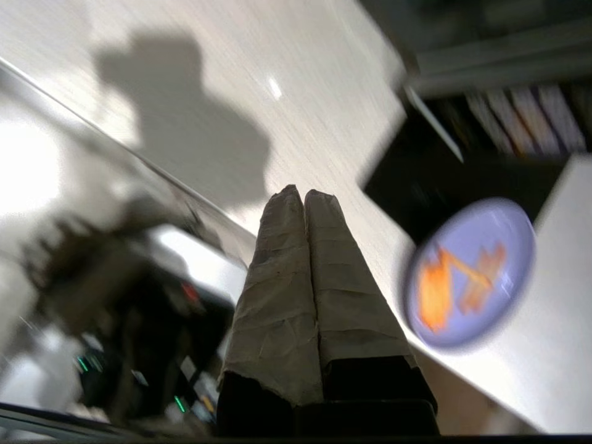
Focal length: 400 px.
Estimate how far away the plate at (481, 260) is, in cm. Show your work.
Real size ≈ 20.4 cm
Edge pixels: (412, 330), (527, 216)
Apparent size = √((527 − 412)² + (330 − 216)²) = 162 px
Distance from the camera = focal length × real size ÷ apparent size = 400 × 20.4 ÷ 162 = 50.4 cm
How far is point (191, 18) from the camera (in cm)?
30.1
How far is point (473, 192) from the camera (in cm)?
47.7
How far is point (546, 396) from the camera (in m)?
0.696
